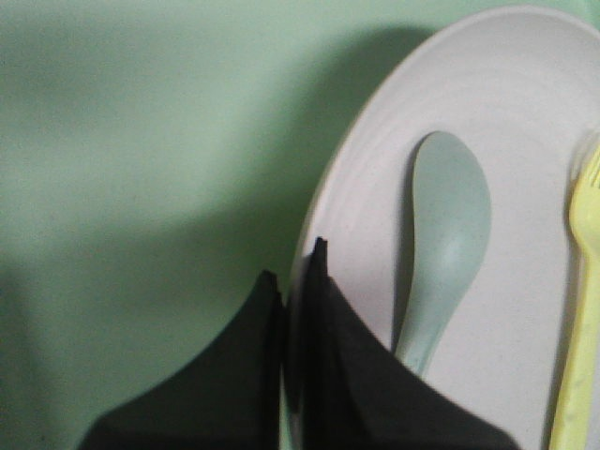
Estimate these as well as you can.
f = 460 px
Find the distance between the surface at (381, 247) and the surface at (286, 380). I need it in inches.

2.6

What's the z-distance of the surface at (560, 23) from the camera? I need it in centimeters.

17.0

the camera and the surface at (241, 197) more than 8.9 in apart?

no

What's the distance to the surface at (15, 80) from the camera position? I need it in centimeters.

13.1

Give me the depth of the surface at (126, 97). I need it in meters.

0.147

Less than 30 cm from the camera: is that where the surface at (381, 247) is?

yes

